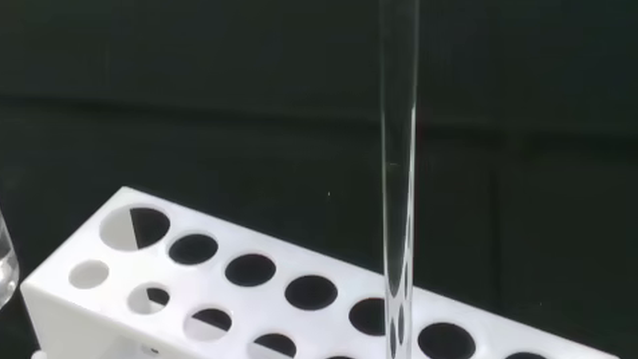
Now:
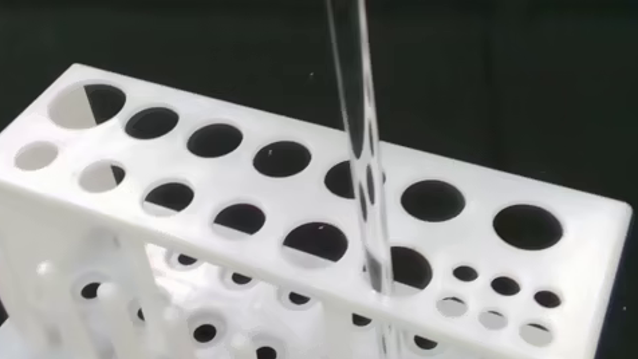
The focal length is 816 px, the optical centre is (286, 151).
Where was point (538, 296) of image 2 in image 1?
out of view
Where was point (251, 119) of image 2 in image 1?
[284, 253]
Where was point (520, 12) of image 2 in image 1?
[522, 146]
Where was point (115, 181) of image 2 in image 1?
[160, 304]
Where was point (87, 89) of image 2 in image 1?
[133, 210]
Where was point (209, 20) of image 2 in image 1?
[235, 133]
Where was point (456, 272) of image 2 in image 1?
out of view
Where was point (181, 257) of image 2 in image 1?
out of view
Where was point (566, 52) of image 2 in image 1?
[564, 188]
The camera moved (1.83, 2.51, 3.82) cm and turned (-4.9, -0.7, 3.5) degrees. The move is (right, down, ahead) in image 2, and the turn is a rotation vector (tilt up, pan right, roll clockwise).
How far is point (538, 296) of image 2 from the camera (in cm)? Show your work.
Match in image 1: out of view, so can't triangulate
Estimated depth ~ 25.1 cm
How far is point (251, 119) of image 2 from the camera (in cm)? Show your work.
Match in image 1: (284, 253)
Lens distortion: small
With the camera's turn undone = (284, 253) rotated by (4.9, 0.7, -3.5) degrees = (298, 182)
Disparity in y = 182 - 119 = 63 px
Pixels from centre = 182 - 151 = 31 px
Depth = (focal length * move down - pixels from centre * move ahead) / disparity = (816 * 2.51 - 31 * 3.82) / 63 = (2048.16 - 118.42) / 63 = 1929.74 / 63 = 30.6 cm
